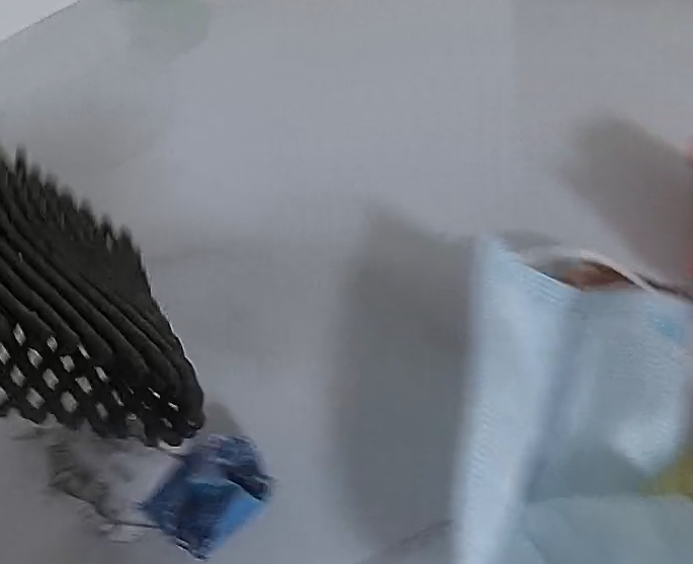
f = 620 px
Q: How far does the spot at pixel (399, 195) lie from the point of view of this shot?
A: 16.9cm B: 8.7cm C: 32.6cm
A: C
Q: What's the straight distance from the spot at pixel (79, 138) over to the spot at pixel (299, 486)?
A: 32.9cm B: 12.6cm C: 7.8cm D: 20.4cm
A: A
Q: What's the range from the camera to the spot at pixel (299, 486)?
A: 15.6cm B: 10.6cm C: 33.5cm D: 22.8cm
A: D
Q: i need the depth for the spot at pixel (79, 138)
A: 89.0cm B: 43.0cm
A: B
Q: Who's farther from the camera here, the spot at pixel (400, 27) or the spot at pixel (159, 222)?
A: the spot at pixel (159, 222) B: the spot at pixel (400, 27)
A: B
Q: I need to know: is the spot at pixel (401, 27) nearer the camera than the spot at pixel (68, 68) is?
A: No B: Yes
A: B
Q: In three-dimensional space, how far apart are the spot at pixel (68, 68) and the spot at pixel (399, 195)?
A: 38.0cm B: 78.4cm
A: A
